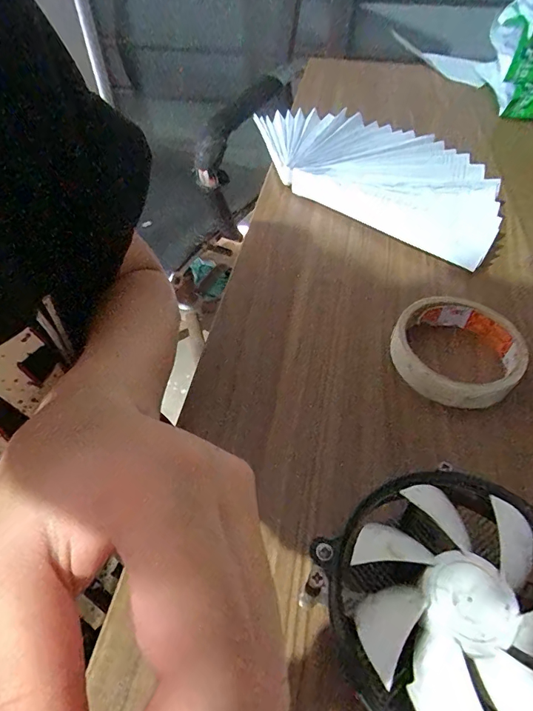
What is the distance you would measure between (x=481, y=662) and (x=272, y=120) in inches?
25.49

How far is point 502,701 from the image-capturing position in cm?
13.4

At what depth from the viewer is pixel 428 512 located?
16.5 centimetres

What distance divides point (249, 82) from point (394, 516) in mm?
993

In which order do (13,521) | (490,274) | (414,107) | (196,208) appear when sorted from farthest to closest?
(414,107) → (196,208) → (490,274) → (13,521)

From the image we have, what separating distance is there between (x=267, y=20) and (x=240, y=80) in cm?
12.1

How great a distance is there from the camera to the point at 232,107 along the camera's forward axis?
1.01 meters

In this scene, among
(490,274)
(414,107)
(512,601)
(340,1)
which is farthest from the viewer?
(340,1)

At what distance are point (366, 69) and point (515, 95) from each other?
0.39 m

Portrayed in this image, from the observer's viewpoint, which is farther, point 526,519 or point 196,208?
point 196,208

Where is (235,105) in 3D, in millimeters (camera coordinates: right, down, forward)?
(-75, -609, 1011)

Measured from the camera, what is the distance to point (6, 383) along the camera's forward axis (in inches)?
7.49

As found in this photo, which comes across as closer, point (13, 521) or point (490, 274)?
point (13, 521)

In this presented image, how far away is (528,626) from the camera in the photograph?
14.2 cm

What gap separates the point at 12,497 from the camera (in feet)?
0.34

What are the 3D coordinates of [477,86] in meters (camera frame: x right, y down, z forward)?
(0.386, -0.494, 0.761)

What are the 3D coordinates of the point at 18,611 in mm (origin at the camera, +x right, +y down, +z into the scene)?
(-52, 54, 87)

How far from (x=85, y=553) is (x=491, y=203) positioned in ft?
1.46

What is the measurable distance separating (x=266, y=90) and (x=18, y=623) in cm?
100.0

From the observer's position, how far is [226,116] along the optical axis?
3.527 ft

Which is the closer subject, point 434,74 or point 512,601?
point 512,601

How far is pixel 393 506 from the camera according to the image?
0.563 feet

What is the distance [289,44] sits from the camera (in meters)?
0.85
